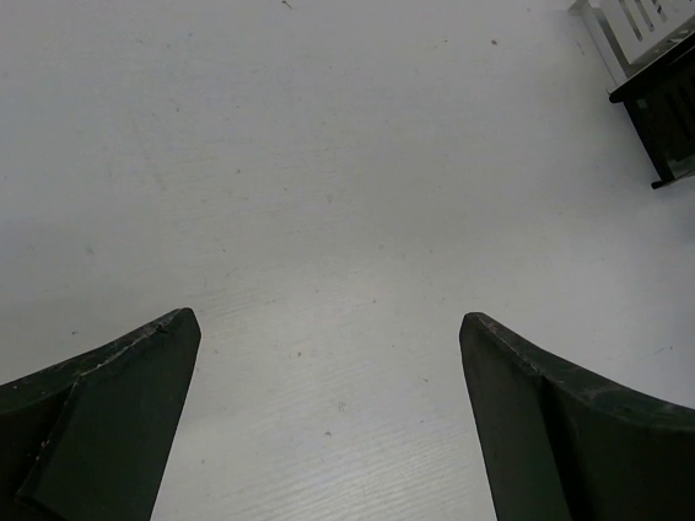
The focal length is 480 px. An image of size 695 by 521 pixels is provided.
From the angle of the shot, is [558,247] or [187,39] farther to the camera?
[558,247]

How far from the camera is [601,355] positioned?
15.86 inches

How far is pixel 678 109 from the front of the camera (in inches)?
17.96

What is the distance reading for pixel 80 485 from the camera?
0.281ft

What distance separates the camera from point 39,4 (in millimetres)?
338

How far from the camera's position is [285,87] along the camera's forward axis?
1.255ft

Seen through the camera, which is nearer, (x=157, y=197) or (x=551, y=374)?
(x=551, y=374)

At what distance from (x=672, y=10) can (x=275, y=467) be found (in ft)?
1.690

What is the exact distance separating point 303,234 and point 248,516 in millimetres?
187

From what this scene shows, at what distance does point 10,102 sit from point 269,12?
0.205m

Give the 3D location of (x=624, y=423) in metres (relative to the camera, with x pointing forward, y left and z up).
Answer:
(0.064, -0.037, -0.022)

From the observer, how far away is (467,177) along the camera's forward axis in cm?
41.3

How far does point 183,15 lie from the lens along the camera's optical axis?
1.223ft

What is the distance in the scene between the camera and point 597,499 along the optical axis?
2.72 inches

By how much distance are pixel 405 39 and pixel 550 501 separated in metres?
0.428

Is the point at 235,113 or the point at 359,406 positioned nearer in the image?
the point at 359,406

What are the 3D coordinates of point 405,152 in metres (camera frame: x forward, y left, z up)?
(0.400, -0.048, 0.089)
